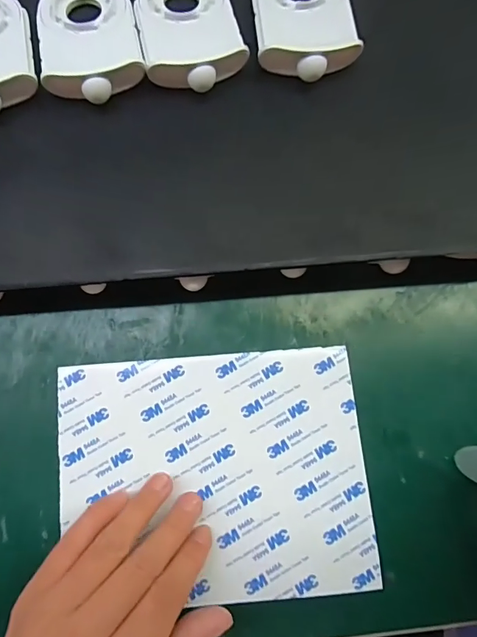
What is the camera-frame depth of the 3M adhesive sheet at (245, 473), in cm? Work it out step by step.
Edges: (59, 477), (366, 477)
Actual size parallel to the image plane: about 17.5 cm
Size in the image = 366 - 59 = 307 px
Focal length: about 420 px
Depth = focal length * actual size / size in the image = 420 * 17.5 / 307 = 23.9 cm
